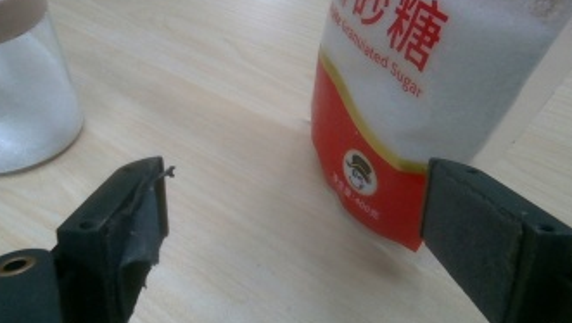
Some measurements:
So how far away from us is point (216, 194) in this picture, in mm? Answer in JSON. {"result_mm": 207}
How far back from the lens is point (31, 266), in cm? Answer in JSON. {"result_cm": 6}
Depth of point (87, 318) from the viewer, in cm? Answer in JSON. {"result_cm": 7}
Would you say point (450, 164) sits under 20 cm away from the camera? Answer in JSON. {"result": true}
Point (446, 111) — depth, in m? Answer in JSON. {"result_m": 0.13}
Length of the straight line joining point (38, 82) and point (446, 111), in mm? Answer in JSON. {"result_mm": 190}
